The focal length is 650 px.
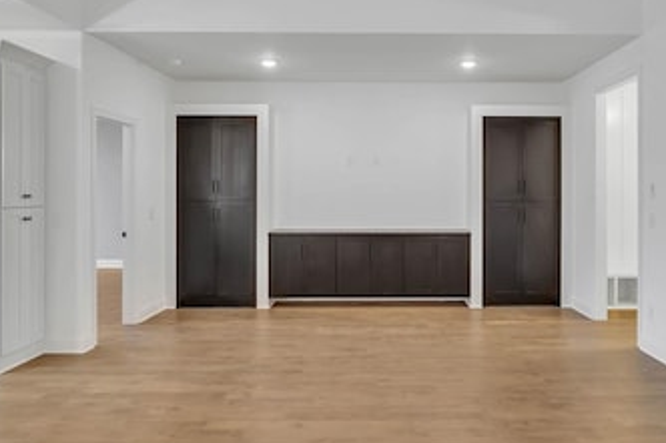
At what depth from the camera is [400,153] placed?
25.6 ft

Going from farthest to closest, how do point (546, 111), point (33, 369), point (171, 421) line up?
point (546, 111) → point (33, 369) → point (171, 421)

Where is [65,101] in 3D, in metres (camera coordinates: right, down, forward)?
(-2.20, -1.01, 5.61)

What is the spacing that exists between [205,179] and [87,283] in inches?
87.7

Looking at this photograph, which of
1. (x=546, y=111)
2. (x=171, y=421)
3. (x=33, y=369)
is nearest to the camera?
(x=171, y=421)

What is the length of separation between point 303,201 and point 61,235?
2975 mm

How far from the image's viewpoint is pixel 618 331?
6085mm

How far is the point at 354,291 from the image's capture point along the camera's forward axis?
766 cm

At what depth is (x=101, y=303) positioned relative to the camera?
336 inches

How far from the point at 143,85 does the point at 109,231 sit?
5795 mm

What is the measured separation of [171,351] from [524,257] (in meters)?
4.11

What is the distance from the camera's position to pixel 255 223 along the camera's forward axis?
25.3ft

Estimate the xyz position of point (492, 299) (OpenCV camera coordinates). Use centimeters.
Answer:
(190, 92, 757)

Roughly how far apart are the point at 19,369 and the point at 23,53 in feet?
7.96

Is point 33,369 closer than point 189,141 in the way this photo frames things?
Yes

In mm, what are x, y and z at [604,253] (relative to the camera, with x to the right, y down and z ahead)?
(2877, 339, 6603)

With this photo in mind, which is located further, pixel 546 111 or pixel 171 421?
pixel 546 111

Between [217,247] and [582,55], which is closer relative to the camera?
[582,55]

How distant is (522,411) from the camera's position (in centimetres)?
396

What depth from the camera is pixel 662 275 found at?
496cm

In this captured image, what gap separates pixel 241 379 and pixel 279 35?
2.80m

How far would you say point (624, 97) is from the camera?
22.1 ft

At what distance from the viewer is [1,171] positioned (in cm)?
505
